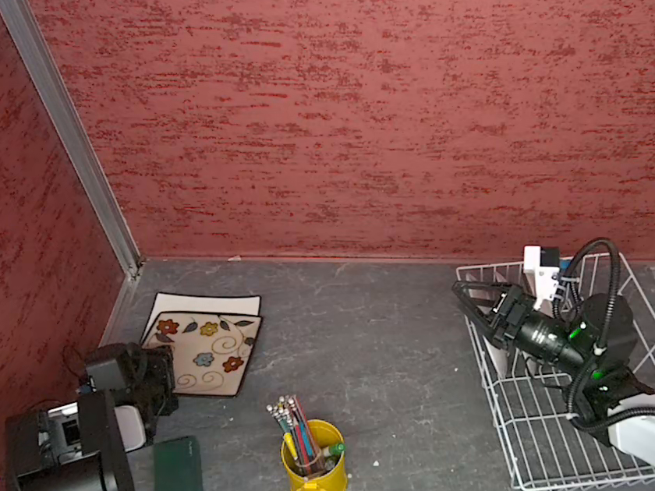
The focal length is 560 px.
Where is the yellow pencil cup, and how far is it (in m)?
(322, 490), 0.827 m
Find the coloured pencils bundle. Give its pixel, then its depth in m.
(308, 455), 0.842 m
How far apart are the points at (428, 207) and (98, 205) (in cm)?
66.7
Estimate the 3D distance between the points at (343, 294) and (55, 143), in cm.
59.8
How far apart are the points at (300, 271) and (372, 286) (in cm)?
16.1
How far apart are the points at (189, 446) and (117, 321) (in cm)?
42.1
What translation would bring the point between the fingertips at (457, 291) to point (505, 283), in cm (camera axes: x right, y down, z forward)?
5.1, -0.8, -7.2
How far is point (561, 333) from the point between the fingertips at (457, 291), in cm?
15.0
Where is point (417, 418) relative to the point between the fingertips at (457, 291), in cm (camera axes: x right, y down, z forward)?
-4.0, 21.5, 21.8
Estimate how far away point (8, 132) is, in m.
0.868
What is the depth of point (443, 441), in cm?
97.4
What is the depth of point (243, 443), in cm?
96.5
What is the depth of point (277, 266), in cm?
124.4
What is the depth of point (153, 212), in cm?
118.6
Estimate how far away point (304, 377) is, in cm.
105.8
